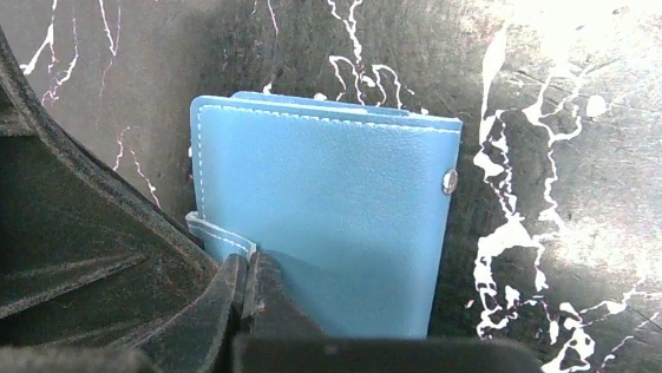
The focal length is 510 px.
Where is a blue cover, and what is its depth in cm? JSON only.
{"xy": [318, 171], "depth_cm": 13.6}
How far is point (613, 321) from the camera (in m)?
0.132
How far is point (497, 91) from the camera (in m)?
0.133
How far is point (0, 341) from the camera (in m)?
0.107
